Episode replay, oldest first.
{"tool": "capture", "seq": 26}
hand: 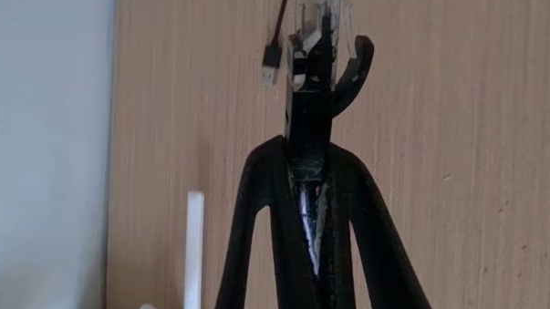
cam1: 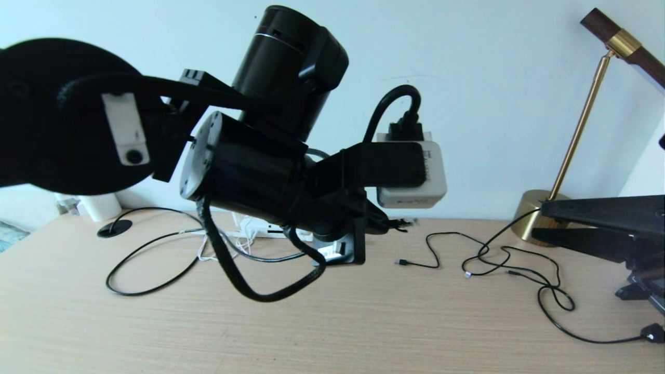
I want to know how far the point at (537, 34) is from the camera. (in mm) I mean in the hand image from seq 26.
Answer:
342
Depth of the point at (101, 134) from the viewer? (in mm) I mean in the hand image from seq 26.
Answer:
541
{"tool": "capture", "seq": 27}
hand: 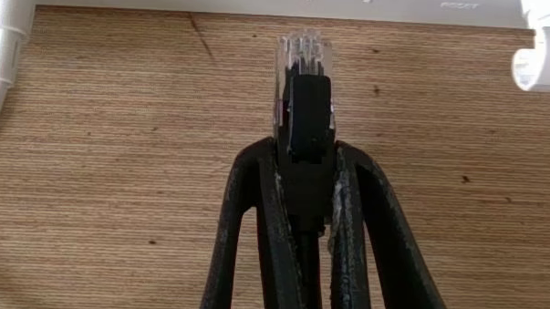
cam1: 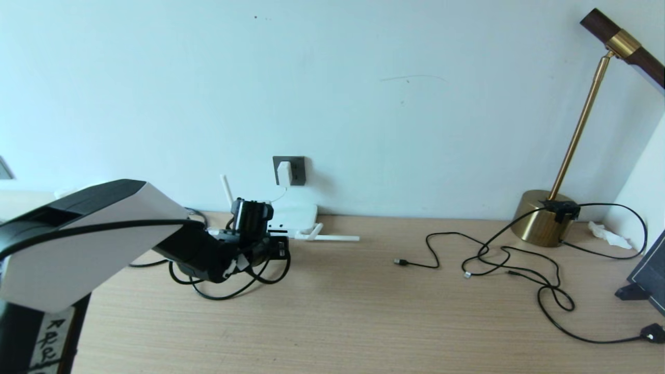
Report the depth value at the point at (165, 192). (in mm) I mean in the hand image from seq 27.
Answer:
130
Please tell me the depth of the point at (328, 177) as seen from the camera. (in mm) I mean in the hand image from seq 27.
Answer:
115
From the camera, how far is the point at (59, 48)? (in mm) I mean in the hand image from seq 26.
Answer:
507
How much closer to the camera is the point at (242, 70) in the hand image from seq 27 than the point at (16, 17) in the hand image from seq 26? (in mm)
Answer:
337
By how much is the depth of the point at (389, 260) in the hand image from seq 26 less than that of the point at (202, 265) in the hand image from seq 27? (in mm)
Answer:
28
